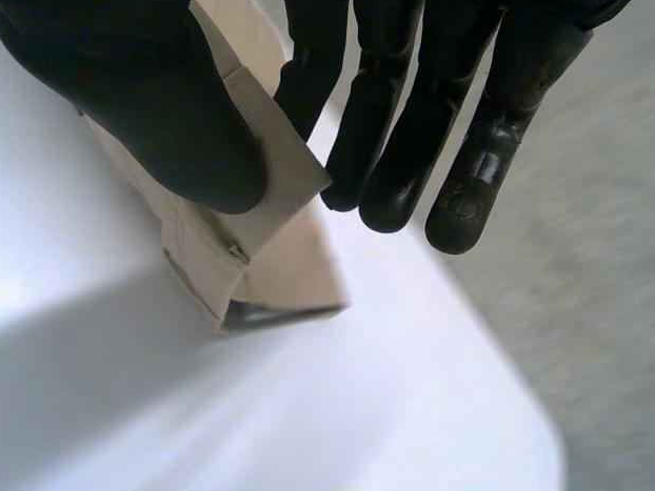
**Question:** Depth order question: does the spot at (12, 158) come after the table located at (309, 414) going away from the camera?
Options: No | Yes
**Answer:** No

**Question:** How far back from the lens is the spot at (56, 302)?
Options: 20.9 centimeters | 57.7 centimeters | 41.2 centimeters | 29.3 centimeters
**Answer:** 29.3 centimeters

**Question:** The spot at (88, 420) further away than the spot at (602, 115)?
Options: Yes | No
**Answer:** No

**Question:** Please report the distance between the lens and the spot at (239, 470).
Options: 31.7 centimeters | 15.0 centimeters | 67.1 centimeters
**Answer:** 31.7 centimeters

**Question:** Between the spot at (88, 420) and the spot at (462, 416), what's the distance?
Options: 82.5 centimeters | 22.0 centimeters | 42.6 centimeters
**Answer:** 42.6 centimeters

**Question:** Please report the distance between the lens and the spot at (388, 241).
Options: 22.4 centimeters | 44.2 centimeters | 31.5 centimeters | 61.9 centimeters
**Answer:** 61.9 centimeters

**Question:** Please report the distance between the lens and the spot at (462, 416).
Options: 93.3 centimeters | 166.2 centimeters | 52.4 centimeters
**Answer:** 52.4 centimeters

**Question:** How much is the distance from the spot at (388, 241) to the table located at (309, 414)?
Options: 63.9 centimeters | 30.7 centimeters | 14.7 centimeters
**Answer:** 30.7 centimeters

